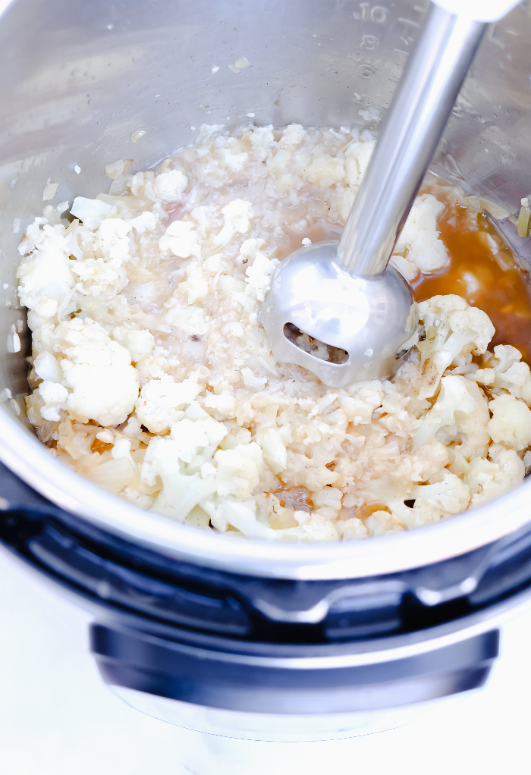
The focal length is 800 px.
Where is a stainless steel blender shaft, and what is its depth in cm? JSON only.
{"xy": [408, 139], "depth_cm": 30.6}
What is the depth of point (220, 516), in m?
0.335
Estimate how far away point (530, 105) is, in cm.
38.0
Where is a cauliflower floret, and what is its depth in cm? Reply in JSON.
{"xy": [199, 466], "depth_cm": 34.6}
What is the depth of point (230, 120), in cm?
44.4
